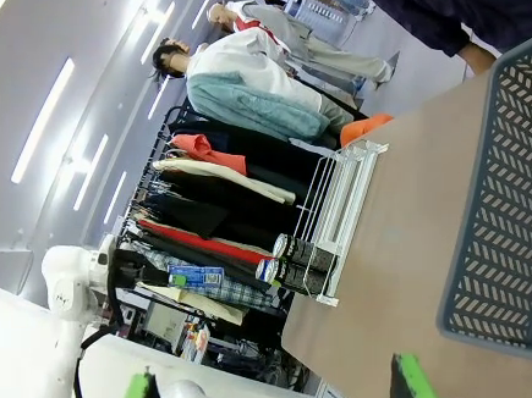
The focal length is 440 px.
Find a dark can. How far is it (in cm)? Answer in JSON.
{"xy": [297, 250], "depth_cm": 97.0}
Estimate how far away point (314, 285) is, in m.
0.963
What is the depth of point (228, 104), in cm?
222.5
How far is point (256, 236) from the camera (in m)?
2.031
